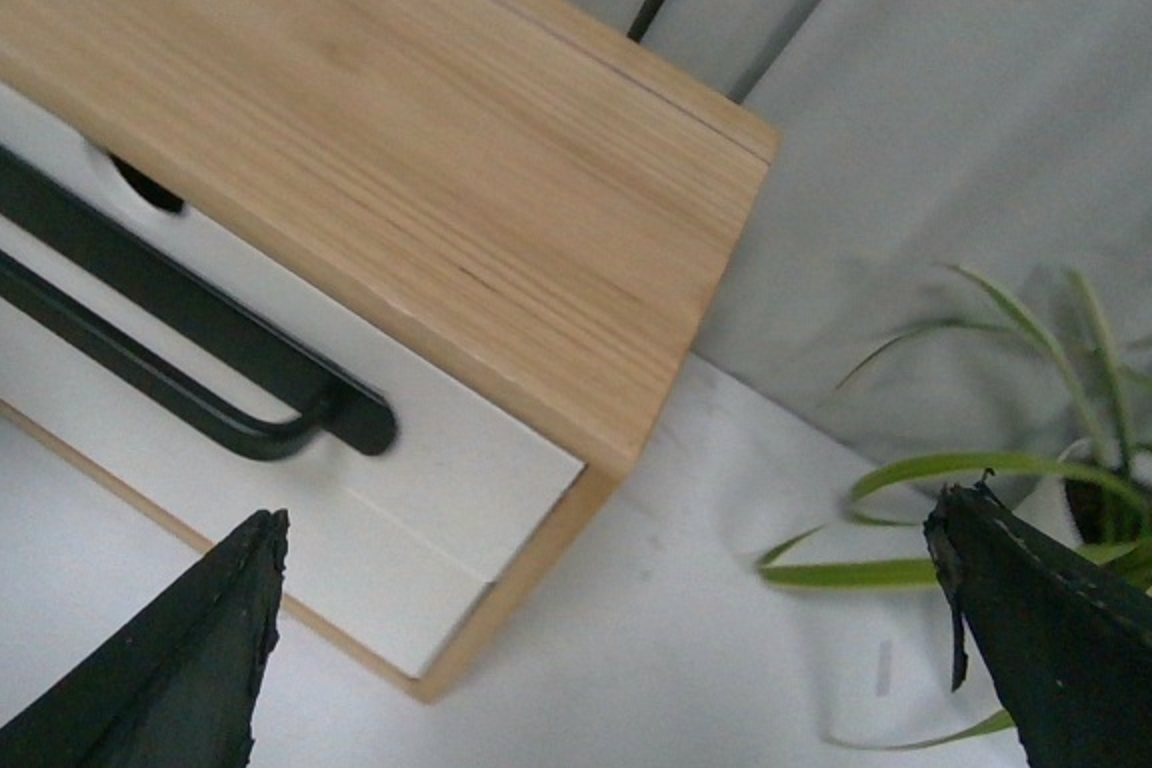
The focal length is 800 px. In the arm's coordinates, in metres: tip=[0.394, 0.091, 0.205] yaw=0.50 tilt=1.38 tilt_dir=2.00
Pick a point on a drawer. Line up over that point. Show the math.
Drawer: pixel (475, 451)
Where the gripper would land: (397, 743)
Gap right in the picture ≈ 0.020 m
Gap up in the picture ≈ 0.100 m
Picture right, in the arm's axes = (cos(yaw), sin(yaw)) = (cos(0.50), sin(0.50)) = (0.878, 0.479)
Picture up, in the arm's axes = (-sin(yaw), cos(yaw)) = (-0.479, 0.878)
Move = gap right × picture right + gap up × picture up = 0.020 × (0.878, 0.479) + 0.100 × (-0.479, 0.878) = (-0.030, 0.097) m
New position = tip + move = (0.394, 0.091) + (-0.030, 0.097) = (0.364, 0.188) m
Distance to move = √((-0.030)² + 0.097²) = 0.102 m
Lined up before the move (within 0.02 m)? 0.102 ≥ 0.02, so no
